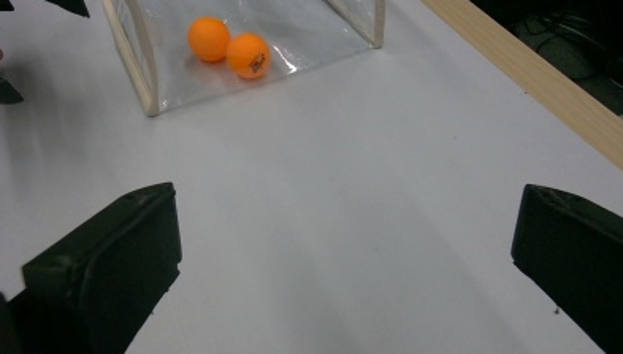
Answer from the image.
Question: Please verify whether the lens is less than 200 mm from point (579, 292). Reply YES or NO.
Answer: YES

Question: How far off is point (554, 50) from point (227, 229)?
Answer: Approx. 1713 mm

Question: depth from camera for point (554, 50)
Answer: Approx. 1435 mm

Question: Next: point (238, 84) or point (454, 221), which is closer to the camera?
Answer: Point (454, 221)

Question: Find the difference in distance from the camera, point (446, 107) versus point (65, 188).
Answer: Approx. 69 mm

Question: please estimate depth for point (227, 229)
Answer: Approx. 251 mm

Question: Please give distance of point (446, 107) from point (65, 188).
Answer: Approx. 332 mm

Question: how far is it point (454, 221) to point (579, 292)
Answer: Approx. 201 mm

